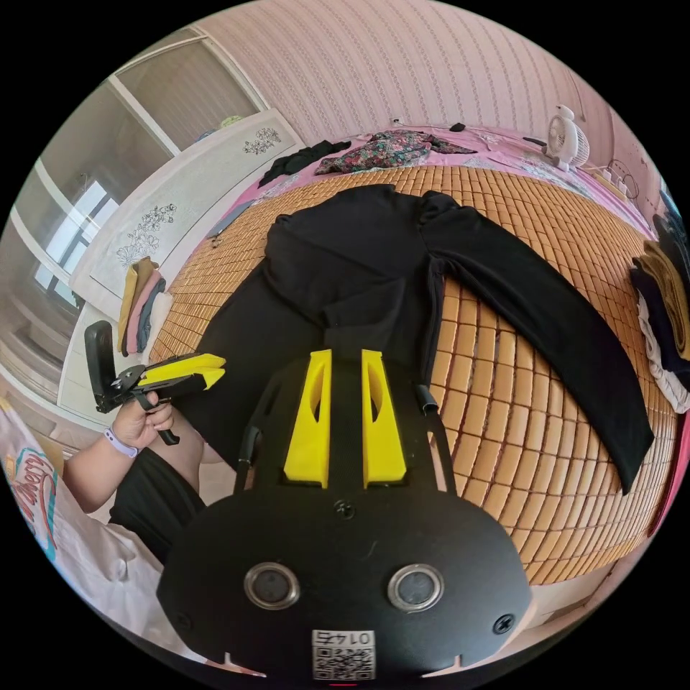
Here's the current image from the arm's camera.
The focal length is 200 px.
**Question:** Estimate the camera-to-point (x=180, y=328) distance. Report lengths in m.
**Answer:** Maybe 0.443 m.

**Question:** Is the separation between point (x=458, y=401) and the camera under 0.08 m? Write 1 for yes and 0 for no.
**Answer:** 0

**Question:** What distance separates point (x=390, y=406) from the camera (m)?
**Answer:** Depth: 0.080 m.

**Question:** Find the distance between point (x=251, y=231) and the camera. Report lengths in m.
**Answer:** 0.522 m.

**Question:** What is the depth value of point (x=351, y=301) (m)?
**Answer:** Its depth is about 0.253 m.

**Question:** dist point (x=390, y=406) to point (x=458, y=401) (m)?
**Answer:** They're about 0.126 m apart.

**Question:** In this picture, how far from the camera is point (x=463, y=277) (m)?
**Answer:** Close to 0.208 m.

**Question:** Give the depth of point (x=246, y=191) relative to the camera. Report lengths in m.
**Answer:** I'd say 0.859 m.

